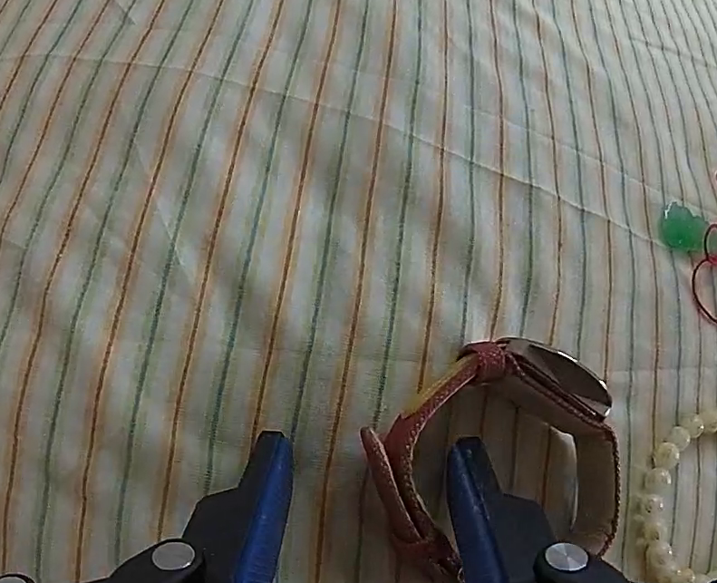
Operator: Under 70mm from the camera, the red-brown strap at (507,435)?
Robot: no
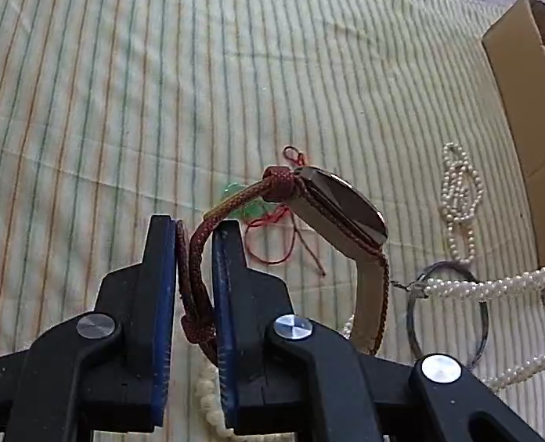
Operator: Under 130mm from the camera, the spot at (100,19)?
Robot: no
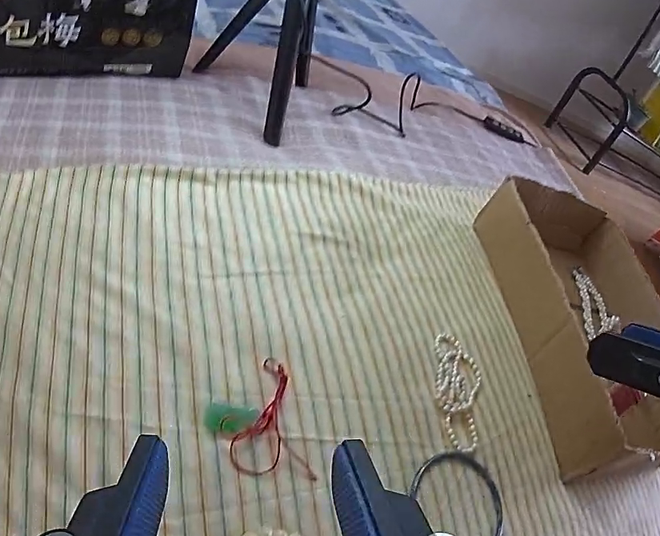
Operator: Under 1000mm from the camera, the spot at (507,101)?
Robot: no
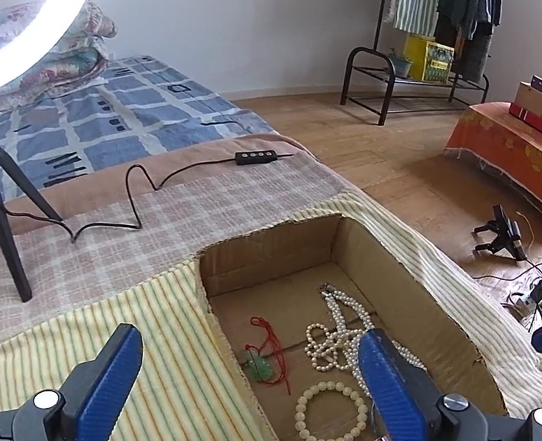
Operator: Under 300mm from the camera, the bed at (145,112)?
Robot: no
